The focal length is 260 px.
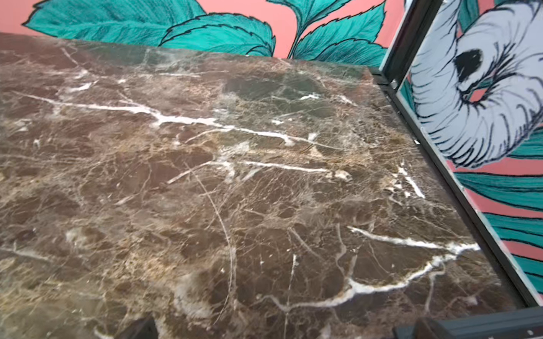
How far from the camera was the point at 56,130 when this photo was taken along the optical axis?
0.244m

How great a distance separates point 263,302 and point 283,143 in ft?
0.490

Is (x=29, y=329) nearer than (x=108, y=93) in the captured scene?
Yes

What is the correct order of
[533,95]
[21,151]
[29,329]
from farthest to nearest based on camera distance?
[533,95], [21,151], [29,329]

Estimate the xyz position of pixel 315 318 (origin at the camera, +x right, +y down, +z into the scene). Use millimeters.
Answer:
(29, 92, 163)

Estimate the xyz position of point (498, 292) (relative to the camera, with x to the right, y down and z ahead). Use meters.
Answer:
(0.177, 0.089, 0.188)

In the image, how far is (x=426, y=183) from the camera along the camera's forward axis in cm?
25.6

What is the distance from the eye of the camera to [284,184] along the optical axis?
0.766 ft

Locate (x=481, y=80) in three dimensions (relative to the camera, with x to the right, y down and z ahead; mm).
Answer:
(256, -100, 307)

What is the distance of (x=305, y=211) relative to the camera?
21.7 centimetres

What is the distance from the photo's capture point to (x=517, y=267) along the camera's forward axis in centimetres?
25.7

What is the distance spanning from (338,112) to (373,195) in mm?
120

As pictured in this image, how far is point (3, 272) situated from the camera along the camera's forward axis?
16.3cm

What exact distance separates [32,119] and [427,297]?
365mm

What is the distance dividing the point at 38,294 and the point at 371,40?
0.486 meters

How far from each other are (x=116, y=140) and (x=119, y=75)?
0.104 meters

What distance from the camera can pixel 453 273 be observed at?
0.638 feet

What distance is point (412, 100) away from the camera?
425 mm

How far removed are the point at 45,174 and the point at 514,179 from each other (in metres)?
0.444

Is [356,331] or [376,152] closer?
[356,331]

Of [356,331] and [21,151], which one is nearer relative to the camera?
[356,331]

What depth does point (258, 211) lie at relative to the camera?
21.2 cm

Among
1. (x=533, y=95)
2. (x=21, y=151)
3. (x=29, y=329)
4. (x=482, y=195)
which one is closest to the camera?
(x=29, y=329)
